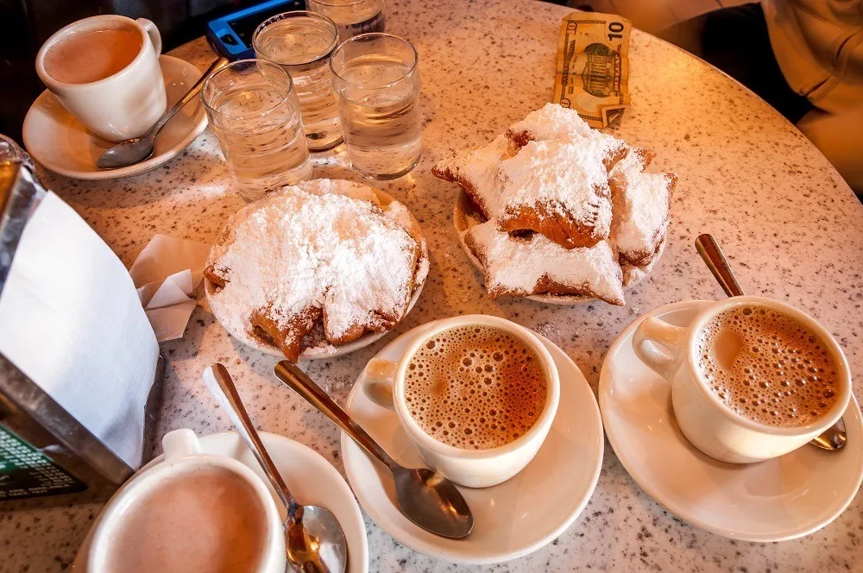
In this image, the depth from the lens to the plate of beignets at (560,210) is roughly 18 inches.
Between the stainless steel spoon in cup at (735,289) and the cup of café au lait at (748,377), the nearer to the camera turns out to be the cup of café au lait.
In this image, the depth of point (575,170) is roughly 19 inches.
